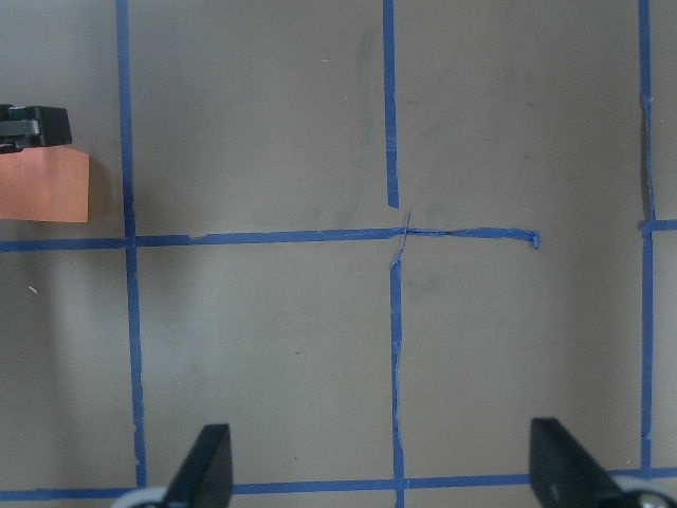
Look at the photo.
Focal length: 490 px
The remaining forward travel before the fingers are even with the orange block seen at x=41, y=185 is 24 centimetres.
In the end effector's frame, the orange block seen at x=41, y=185's up/down displacement from the approach line is 9 centimetres up.
Measured left/right from the fingertips, the orange block seen at x=41, y=185 sits 25 centimetres left.
